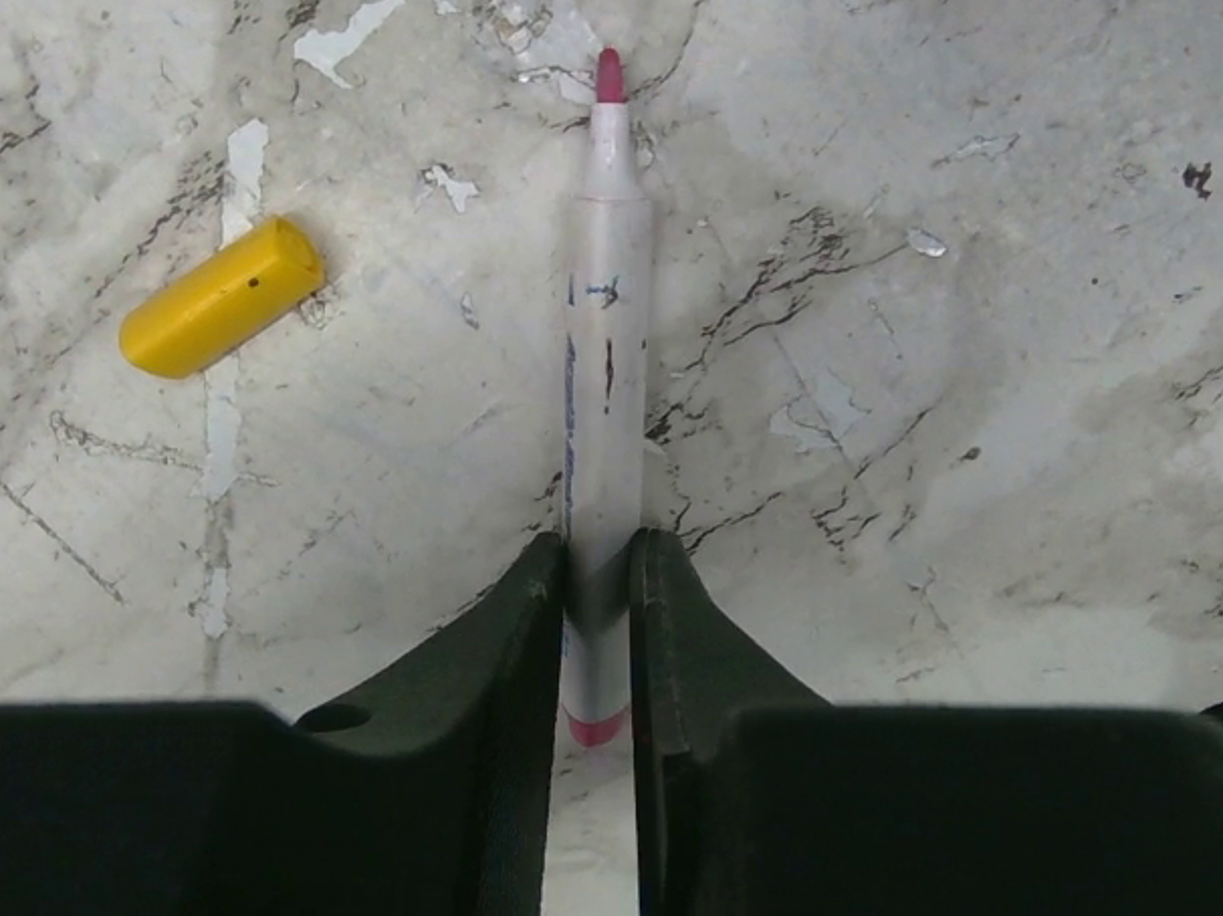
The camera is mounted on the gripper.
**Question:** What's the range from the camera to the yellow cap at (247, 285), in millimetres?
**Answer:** 129 mm.

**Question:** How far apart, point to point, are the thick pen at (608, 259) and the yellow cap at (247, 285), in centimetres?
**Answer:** 5.4 cm.

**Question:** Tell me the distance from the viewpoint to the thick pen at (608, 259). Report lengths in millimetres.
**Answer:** 130 mm.

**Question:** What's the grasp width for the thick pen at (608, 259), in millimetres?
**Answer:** 12 mm.

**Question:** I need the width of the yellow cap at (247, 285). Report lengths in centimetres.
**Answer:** 1.2 cm.

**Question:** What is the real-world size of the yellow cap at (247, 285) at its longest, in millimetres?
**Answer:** 32 mm.

